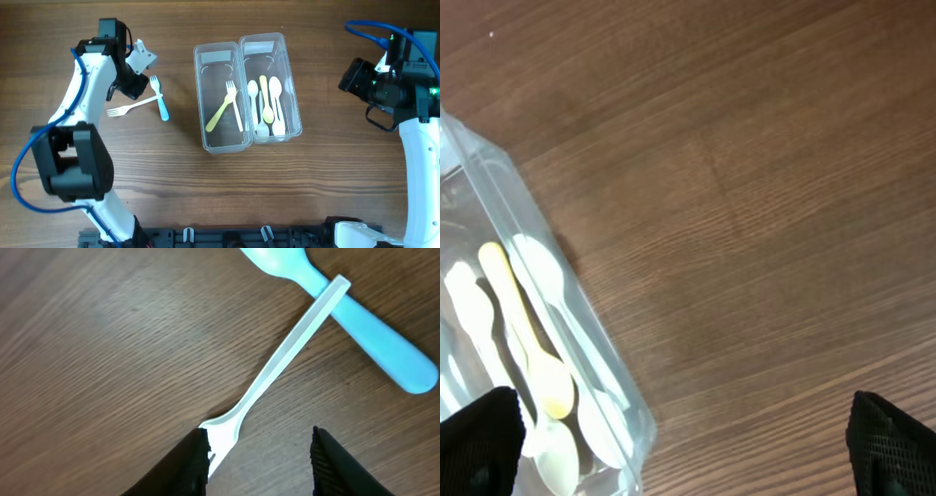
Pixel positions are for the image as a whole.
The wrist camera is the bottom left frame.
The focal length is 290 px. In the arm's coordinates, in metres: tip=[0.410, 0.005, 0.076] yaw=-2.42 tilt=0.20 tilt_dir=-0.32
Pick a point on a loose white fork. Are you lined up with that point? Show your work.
Loose white fork: pixel (283, 351)
Spot straight below the gripper: (274, 354)
Gap right in the picture ≈ 0.005 m
Gap up in the picture ≈ 0.002 m
Picture right, in the arm's axes = (cos(yaw), sin(yaw)) = (cos(-2.42), sin(-2.42)) = (-0.751, -0.661)
Picture up, in the arm's axes = (-sin(yaw), cos(yaw)) = (0.661, -0.751)
Move = gap right · picture right + gap up · picture up = 0.005 · (-0.751, -0.661) + 0.002 · (0.661, -0.751) = (-0.002, -0.005) m
Goal = tip + move = (0.410, 0.005) + (-0.002, -0.005) = (0.408, 0.000) m
Distance to move = √((-0.002)² + (-0.005)²) = 0.005 m
Lined up (within 0.02 m)? 0.005 < 0.02, so yes
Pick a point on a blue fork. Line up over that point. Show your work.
Blue fork: pixel (362, 326)
Spot straight below the gripper: (274, 354)
Gap right in the picture ≈ 0.049 m
Gap up in the picture ≈ 0.019 m
Picture right, in the arm's axes = (cos(yaw), sin(yaw)) = (cos(-2.42), sin(-2.42)) = (-0.751, -0.661)
Picture up, in the arm's axes = (-sin(yaw), cos(yaw)) = (0.661, -0.751)
Move = gap right · picture right + gap up · picture up = 0.049 · (-0.751, -0.661) + 0.019 · (0.661, -0.751) = (-0.024, -0.047) m
Goal = tip + move = (0.410, 0.005) + (-0.024, -0.047) = (0.386, -0.042) m
Distance to move = √((-0.024)² + (-0.047)²) = 0.053 m
Lined up to begin with (within 0.02 m)? 0.053 ≥ 0.02, so no
